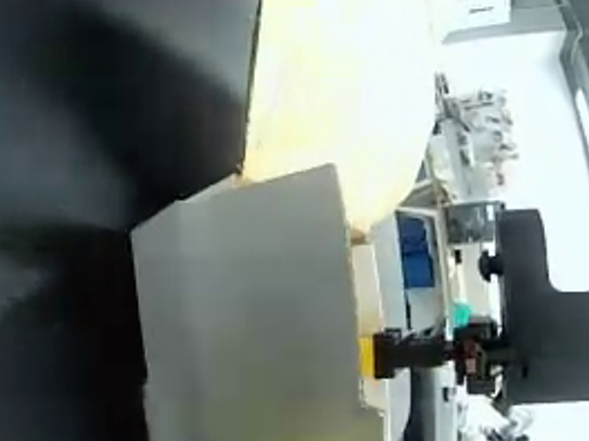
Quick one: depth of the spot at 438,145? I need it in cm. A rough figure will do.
About 446cm
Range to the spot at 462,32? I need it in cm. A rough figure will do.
About 429cm
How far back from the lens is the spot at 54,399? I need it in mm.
About 100mm
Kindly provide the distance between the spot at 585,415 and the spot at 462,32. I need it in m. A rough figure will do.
About 4.06m
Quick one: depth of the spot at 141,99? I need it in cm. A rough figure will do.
About 16cm
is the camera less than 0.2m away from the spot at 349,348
Yes
